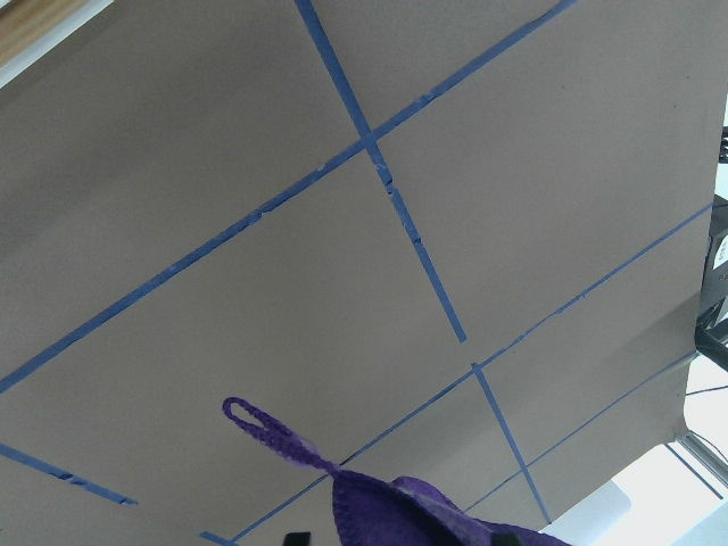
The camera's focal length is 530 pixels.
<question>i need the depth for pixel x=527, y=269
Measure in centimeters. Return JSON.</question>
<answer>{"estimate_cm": 62.6}</answer>
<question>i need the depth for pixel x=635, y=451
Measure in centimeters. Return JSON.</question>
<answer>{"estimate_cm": 124.7}</answer>
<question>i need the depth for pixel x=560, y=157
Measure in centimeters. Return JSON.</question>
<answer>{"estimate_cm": 53.9}</answer>
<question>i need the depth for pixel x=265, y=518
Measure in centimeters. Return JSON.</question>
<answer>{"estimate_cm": 68.9}</answer>
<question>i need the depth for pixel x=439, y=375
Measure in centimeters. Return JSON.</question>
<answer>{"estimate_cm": 67.7}</answer>
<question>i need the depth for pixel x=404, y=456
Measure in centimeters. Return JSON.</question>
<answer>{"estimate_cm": 76.0}</answer>
